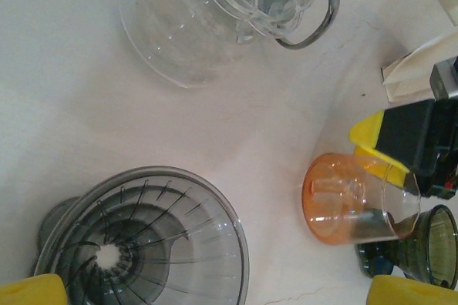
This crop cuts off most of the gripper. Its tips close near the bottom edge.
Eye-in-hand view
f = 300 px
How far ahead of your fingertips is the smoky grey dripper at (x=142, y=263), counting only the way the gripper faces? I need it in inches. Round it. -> Approximately 3 inches
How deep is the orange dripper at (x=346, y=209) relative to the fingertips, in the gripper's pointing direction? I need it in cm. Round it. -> Approximately 19 centimetres
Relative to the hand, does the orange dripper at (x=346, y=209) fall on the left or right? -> Right
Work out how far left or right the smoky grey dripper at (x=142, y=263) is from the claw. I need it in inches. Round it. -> 2 inches left
